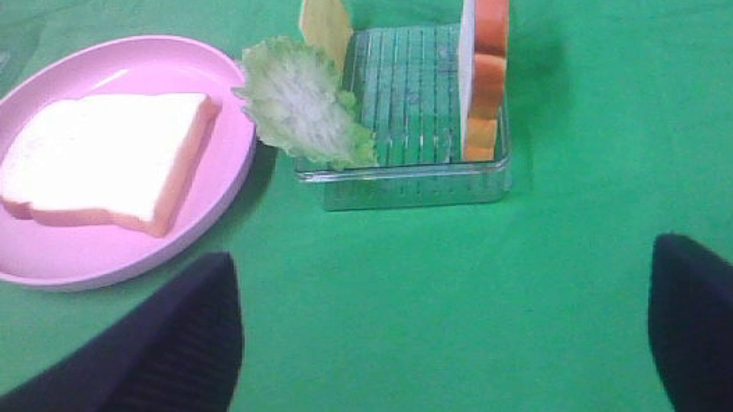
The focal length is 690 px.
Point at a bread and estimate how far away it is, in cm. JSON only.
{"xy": [95, 157], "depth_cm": 46.8}
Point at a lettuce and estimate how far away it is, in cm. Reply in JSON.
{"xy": [299, 107], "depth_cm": 43.3}
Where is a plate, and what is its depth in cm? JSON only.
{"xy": [31, 254], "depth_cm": 44.6}
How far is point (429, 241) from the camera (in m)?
0.427
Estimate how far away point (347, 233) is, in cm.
43.7
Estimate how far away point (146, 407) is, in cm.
8.4
